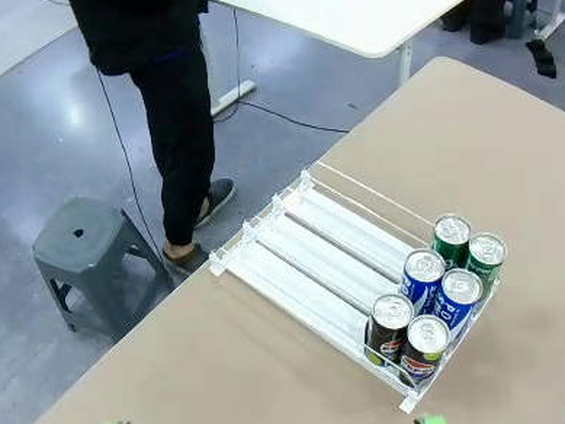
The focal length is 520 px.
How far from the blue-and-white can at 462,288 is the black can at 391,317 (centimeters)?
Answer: The direct distance between the black can at 391,317 and the blue-and-white can at 462,288 works out to 9.5 centimeters.
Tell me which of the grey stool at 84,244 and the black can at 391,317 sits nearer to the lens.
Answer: Of the two, the grey stool at 84,244 and the black can at 391,317, the one nearest the camera is the black can.
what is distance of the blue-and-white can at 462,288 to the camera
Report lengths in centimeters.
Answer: Relative to the camera, the blue-and-white can at 462,288 sits at a depth of 61.0 centimeters.
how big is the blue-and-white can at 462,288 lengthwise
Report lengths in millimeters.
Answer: The longest side of the blue-and-white can at 462,288 is approximately 67 millimeters.
